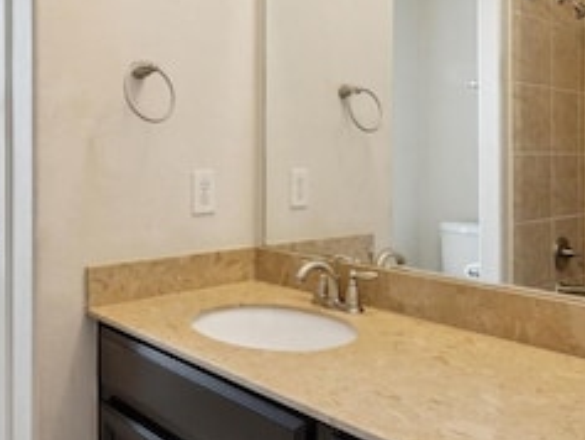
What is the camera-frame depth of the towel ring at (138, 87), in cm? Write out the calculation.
Opposite edges: (149, 61), (149, 124)
Actual size parallel to the image plane ≈ 16.9 cm
Size in pixels = 124 - 61 = 63 px
Focal length ≈ 630 px
Distance from the camera = focal length * actual size / size in pixels = 630 * 16.9 / 63 = 169.0 cm
